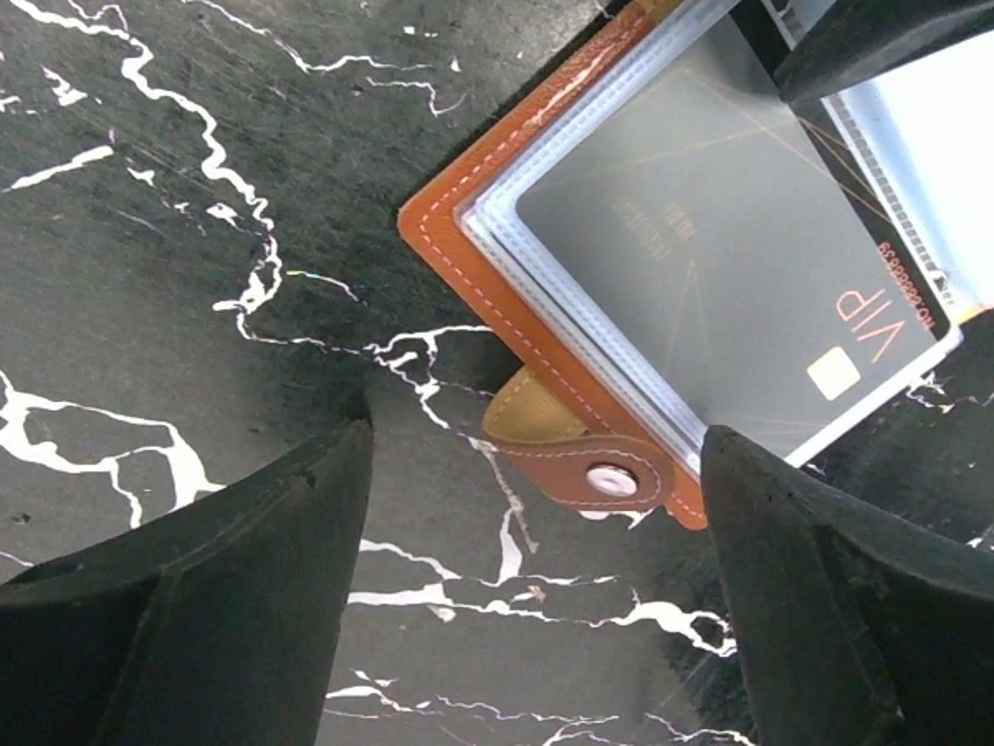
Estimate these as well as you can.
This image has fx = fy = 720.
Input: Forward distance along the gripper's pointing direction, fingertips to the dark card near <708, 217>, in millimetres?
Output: 22 millimetres
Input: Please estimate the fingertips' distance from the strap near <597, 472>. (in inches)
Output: 1.0 inches
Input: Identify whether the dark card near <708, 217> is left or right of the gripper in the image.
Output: right
